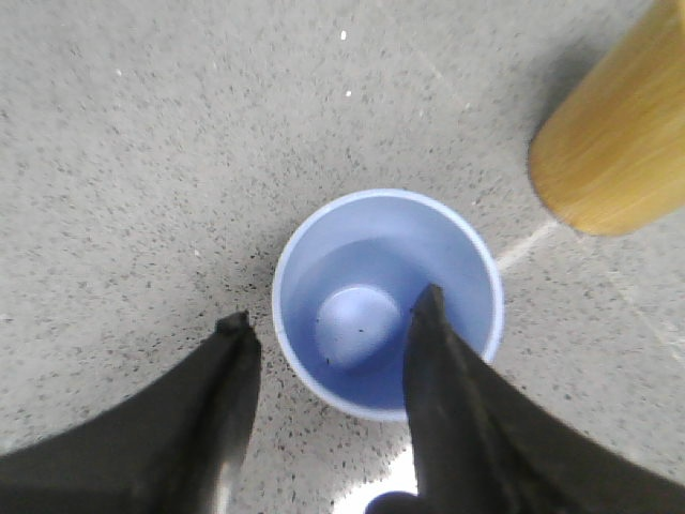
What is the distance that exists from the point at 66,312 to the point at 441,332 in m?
0.232

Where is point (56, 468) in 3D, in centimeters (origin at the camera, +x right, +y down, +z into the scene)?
(-3.3, 2.7, 6.1)

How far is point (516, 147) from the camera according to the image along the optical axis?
1.026 feet

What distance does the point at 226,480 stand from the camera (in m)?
0.095

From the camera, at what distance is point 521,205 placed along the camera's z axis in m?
0.302

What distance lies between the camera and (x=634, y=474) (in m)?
0.065

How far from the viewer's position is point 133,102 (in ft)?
1.012

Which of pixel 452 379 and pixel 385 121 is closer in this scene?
pixel 452 379

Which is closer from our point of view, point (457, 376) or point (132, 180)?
point (457, 376)

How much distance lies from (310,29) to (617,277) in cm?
23.2

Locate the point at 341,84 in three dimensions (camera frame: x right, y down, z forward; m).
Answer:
(-0.001, -0.091, 0.319)

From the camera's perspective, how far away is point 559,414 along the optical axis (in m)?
0.270

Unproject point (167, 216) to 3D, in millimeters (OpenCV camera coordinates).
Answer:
(-97, -9, 290)

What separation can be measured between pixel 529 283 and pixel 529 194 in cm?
5.2

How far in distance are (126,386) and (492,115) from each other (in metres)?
0.253

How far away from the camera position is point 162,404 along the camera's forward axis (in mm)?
78

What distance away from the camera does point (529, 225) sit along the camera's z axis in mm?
299

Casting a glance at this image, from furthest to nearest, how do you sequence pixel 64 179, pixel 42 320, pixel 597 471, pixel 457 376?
pixel 64 179, pixel 42 320, pixel 457 376, pixel 597 471

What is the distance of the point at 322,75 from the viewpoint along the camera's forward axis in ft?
1.051

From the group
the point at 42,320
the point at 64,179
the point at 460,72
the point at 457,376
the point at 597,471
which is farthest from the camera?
the point at 460,72

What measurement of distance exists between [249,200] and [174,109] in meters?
0.072

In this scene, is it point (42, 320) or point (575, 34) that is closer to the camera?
point (42, 320)

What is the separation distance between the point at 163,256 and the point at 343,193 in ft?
0.342
